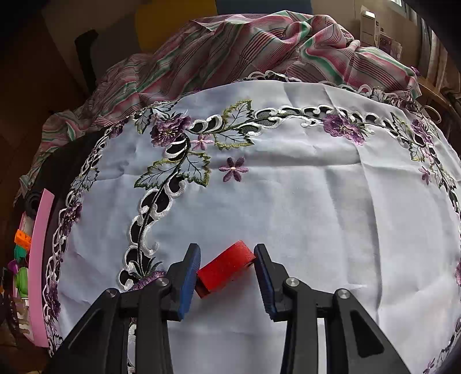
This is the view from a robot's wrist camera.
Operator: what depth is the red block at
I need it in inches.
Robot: 4.4
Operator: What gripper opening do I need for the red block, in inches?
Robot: 0.7
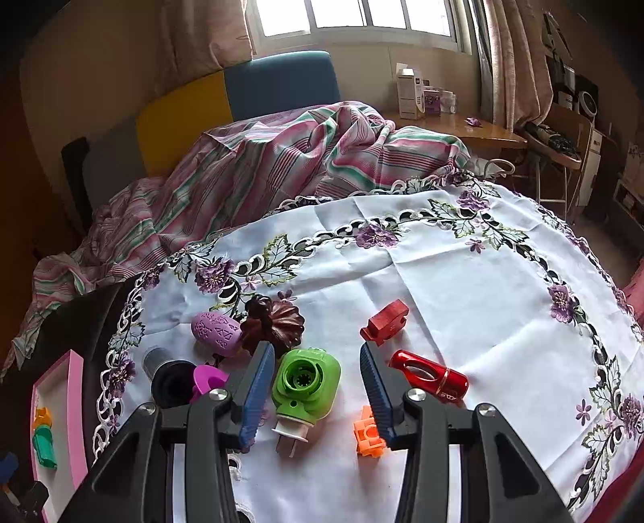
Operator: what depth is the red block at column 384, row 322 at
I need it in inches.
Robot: 8.5
